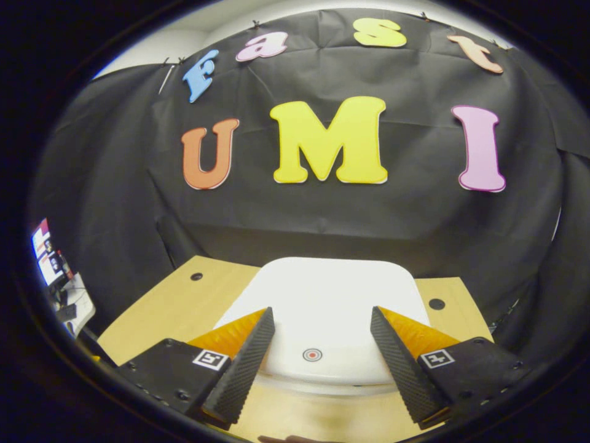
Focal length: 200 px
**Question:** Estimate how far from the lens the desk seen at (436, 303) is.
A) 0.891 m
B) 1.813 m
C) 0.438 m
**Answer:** C) 0.438 m

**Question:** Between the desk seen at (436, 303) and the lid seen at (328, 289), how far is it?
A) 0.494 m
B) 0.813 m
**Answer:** A) 0.494 m

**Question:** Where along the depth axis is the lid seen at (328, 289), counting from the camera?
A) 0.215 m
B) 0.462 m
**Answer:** A) 0.215 m

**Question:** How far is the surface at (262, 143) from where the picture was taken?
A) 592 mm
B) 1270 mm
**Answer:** A) 592 mm

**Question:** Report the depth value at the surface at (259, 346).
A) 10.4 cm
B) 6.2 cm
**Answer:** A) 10.4 cm

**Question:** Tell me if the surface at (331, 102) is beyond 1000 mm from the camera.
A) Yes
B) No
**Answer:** B) No

